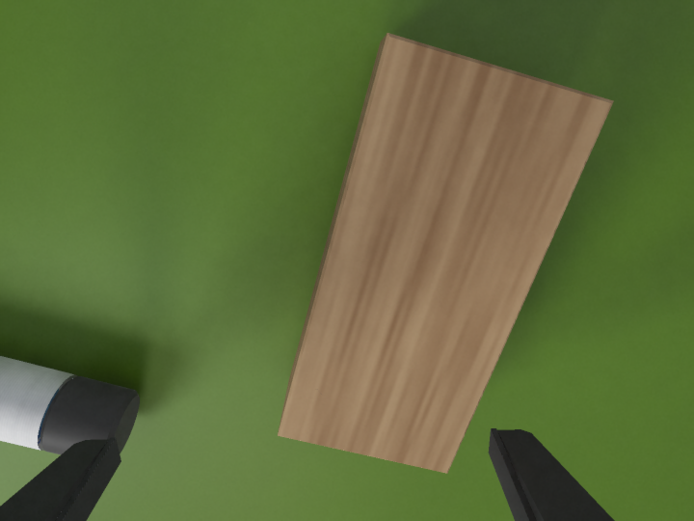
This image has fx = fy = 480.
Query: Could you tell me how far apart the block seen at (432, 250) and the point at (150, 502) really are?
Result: about 10 centimeters
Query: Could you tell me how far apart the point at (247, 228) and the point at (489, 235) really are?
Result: about 5 centimeters
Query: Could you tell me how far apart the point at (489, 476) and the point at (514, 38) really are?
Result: about 10 centimeters
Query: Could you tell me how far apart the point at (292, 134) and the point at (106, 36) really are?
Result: about 4 centimeters
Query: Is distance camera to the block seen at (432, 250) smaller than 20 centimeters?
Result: yes
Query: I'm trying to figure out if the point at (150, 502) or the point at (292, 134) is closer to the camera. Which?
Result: the point at (292, 134)
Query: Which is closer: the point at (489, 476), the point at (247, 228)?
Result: the point at (247, 228)
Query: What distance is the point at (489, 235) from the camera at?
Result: about 8 centimeters
